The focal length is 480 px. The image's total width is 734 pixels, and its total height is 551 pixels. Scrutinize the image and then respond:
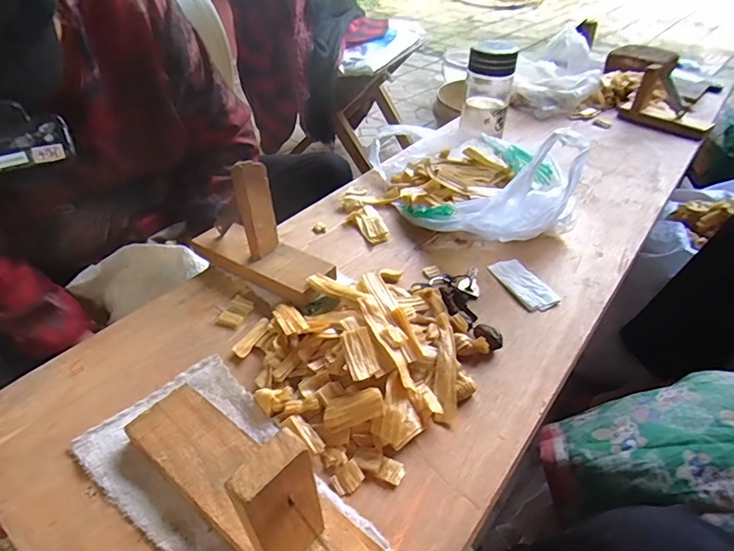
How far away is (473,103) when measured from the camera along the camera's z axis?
0.742 meters

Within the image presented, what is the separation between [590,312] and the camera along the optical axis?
52.3cm

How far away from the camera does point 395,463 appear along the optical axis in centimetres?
38.0

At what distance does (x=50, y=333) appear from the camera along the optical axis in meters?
0.594

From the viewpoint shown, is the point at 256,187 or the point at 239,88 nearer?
the point at 256,187

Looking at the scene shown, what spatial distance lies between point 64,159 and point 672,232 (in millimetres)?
971

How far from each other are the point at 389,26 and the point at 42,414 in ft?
5.053

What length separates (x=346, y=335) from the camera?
0.424 metres

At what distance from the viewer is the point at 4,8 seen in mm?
392

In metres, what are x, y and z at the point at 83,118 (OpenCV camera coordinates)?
(-0.338, -0.187, 0.577)

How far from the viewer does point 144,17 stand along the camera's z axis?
1.925 feet

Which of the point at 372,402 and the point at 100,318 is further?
the point at 100,318

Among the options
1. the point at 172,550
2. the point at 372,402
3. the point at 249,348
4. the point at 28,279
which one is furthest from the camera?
the point at 28,279

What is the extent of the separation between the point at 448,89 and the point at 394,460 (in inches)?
44.80

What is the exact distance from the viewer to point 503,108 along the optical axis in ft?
2.393

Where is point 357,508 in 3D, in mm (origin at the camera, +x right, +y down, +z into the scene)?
(-7, 171, 356)

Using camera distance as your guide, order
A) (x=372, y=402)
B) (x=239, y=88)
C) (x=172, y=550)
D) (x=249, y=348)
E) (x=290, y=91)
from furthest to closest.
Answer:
(x=239, y=88) → (x=290, y=91) → (x=249, y=348) → (x=372, y=402) → (x=172, y=550)

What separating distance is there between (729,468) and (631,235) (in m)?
0.291

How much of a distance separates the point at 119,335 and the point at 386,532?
0.324 meters

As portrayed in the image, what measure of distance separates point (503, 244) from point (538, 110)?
478mm

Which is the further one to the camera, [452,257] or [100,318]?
[100,318]

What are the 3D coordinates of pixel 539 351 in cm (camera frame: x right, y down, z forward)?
(16.9, 7.5, 47.6)

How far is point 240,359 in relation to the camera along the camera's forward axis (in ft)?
1.521
